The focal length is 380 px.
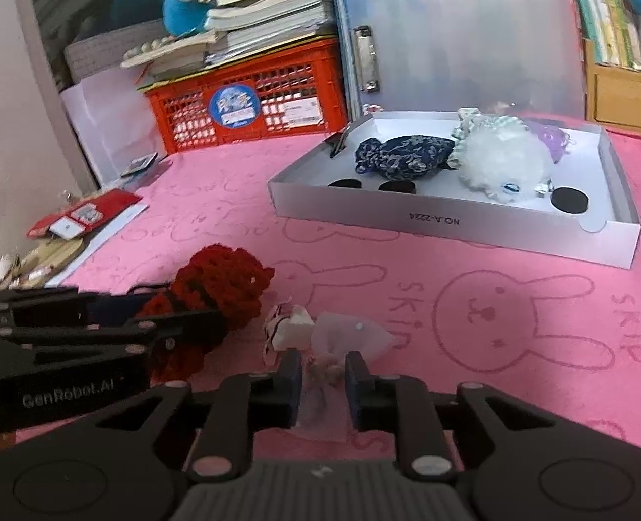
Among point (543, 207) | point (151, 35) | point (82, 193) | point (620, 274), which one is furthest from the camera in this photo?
point (151, 35)

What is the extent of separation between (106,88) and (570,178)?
2.364 ft

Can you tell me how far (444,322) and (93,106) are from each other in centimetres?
65.9

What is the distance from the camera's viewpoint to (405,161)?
1.083 ft

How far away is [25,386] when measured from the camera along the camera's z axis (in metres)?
0.09

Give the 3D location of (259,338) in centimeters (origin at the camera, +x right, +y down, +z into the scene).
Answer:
(-3.7, 4.7, 22.1)

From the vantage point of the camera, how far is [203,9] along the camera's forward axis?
548 millimetres

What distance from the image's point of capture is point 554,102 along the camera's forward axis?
1.357 ft

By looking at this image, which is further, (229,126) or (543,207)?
(229,126)

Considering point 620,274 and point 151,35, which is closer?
point 620,274

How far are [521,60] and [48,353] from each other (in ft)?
1.87

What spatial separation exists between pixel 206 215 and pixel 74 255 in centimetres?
18.4

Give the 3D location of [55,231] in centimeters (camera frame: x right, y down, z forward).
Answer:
(-34.6, -4.0, 40.0)

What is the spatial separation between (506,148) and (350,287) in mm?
180

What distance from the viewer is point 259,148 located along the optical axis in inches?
21.93

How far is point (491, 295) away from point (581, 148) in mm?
277

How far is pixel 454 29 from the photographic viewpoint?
1.387ft

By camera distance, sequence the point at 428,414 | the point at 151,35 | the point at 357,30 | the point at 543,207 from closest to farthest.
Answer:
the point at 428,414
the point at 543,207
the point at 357,30
the point at 151,35

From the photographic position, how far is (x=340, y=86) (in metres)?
0.53

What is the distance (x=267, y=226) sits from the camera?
0.34 m

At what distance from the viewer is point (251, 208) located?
37.9 cm

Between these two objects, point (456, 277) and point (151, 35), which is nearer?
point (456, 277)

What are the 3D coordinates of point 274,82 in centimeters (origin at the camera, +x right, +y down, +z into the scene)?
(-7.3, -28.5, 55.1)
